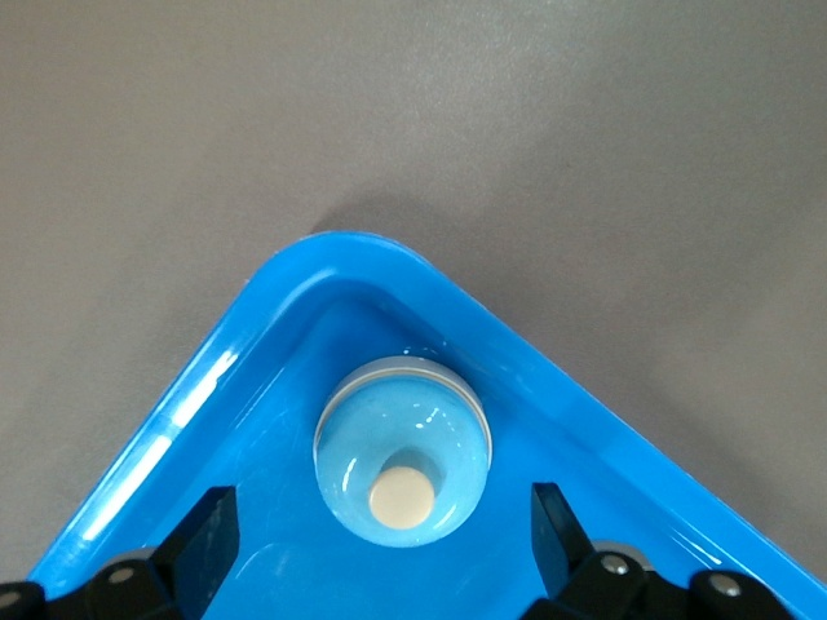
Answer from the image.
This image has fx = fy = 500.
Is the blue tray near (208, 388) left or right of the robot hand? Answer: left
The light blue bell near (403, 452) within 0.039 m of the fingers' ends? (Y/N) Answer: Y
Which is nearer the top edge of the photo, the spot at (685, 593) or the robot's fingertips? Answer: the robot's fingertips
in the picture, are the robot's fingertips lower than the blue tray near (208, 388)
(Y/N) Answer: Y
